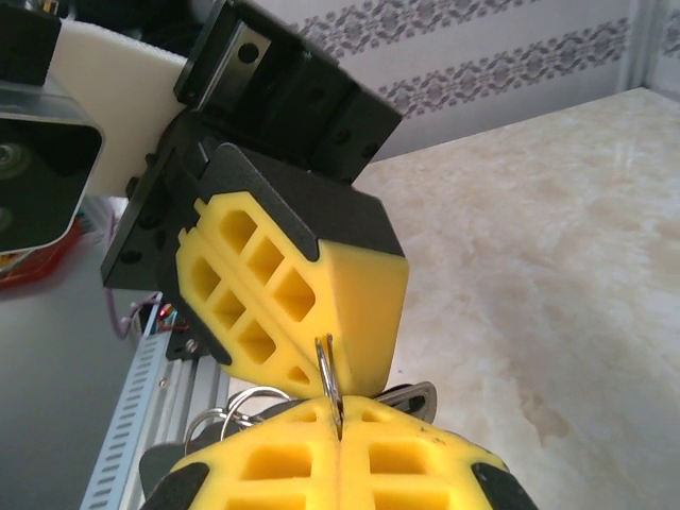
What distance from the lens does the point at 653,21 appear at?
0.687 m

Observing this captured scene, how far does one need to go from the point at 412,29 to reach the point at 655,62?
43.0cm

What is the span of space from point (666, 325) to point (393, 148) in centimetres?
54.2

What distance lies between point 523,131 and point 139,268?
70.3 centimetres

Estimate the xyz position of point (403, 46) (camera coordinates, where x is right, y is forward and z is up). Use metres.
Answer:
(0.104, 0.689, 0.354)

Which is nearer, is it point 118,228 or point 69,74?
point 69,74

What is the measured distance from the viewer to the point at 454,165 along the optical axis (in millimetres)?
664

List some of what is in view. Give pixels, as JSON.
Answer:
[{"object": "small split ring", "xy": [327, 366]}]

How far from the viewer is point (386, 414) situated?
80 millimetres

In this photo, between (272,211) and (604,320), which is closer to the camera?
(272,211)

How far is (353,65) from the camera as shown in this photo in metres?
0.698

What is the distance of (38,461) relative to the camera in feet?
1.379

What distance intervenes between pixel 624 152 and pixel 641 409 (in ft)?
1.339

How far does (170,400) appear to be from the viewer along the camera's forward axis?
438 mm

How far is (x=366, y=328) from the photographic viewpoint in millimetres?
102

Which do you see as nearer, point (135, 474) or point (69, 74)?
point (69, 74)

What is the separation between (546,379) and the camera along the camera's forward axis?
355 millimetres

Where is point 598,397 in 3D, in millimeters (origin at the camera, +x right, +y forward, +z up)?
(208, 333, -111)
